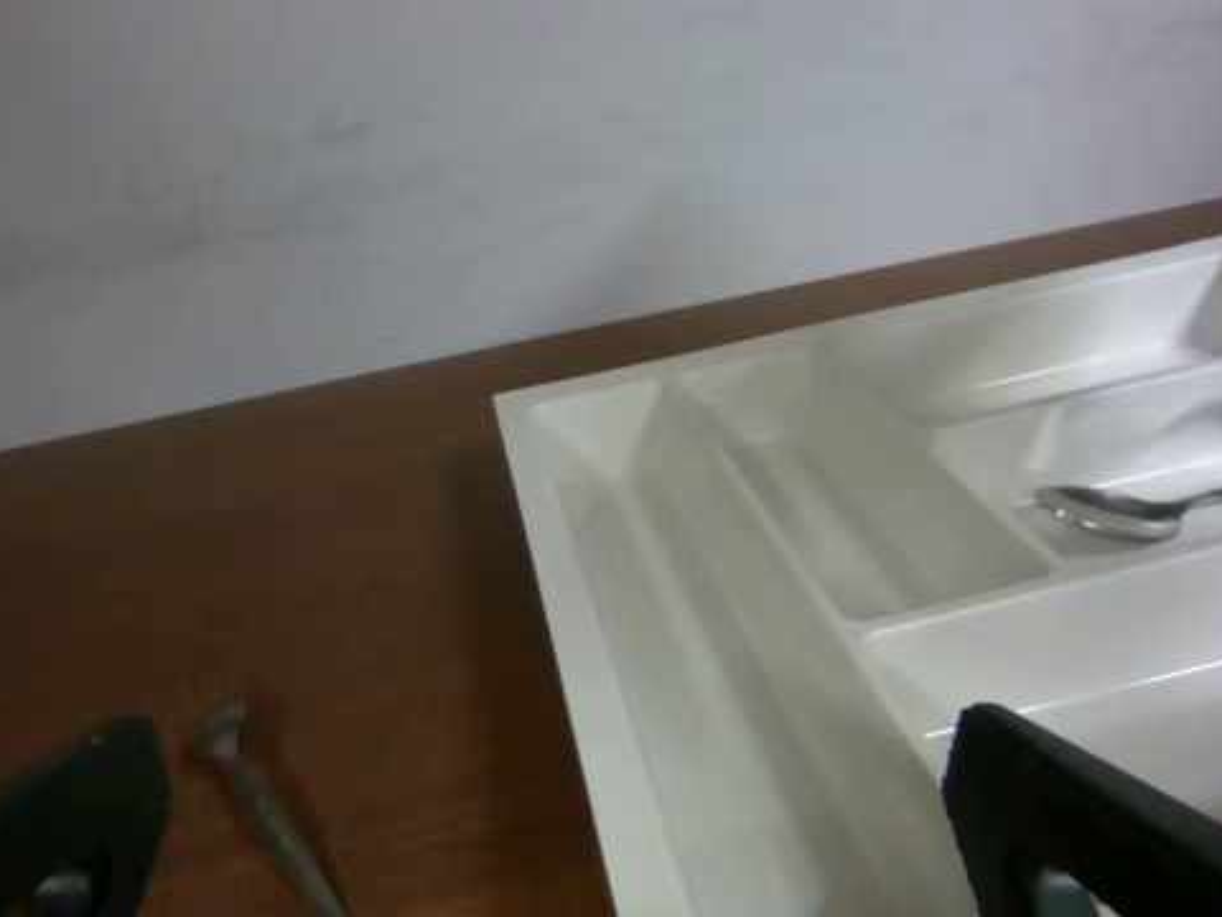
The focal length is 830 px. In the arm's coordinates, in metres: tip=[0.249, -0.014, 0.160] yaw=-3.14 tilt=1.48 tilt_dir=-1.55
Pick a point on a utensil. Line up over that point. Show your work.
Utensil: pixel (268, 816)
Spot straight below the gripper: below the image
Offset right in the image: about -0.128 m
Offset up in the image: about 0.118 m
Image right, in the arm's axes = (cos(yaw), sin(yaw)) = (cos(-3.14), sin(-3.14)) = (-1.000, -0.002)
Image up, in the arm's axes = (-sin(yaw), cos(yaw)) = (0.002, -1.000)
Move = offset right * image right + offset up * image up = -0.128 * (-1.000, -0.002) + 0.118 * (0.002, -1.000) = (0.128, -0.118) m
Target = tip + move = (0.249, -0.014) + (0.128, -0.118) = (0.377, -0.132) m
Distance to move = sqrt(0.128^2 + (-0.118)^2) = 0.174 m
Lined up before the move (within 0.02 m)? 0.174 >= 0.02, so no
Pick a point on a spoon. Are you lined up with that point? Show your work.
Spoon: pixel (1134, 520)
Spot straight below the gripper: below the image
Offset right in the image: about 0.225 m
Offset up in the image: about 0.226 m
Image right, in the arm's axes = (cos(yaw), sin(yaw)) = (cos(-3.14), sin(-3.14)) = (-1.000, -0.002)
Image up, in the arm's axes = (-sin(yaw), cos(yaw)) = (0.002, -1.000)
Move = offset right * image right + offset up * image up = 0.225 * (-1.000, -0.002) + 0.226 * (0.002, -1.000) = (-0.225, -0.226) m
Target = tip + move = (0.249, -0.014) + (-0.225, -0.226) = (0.024, -0.240) m
Distance to move = sqrt((-0.225)^2 + (-0.226)^2) = 0.319 m
Lined up (within 0.02 m)? 0.319 >= 0.02, so no
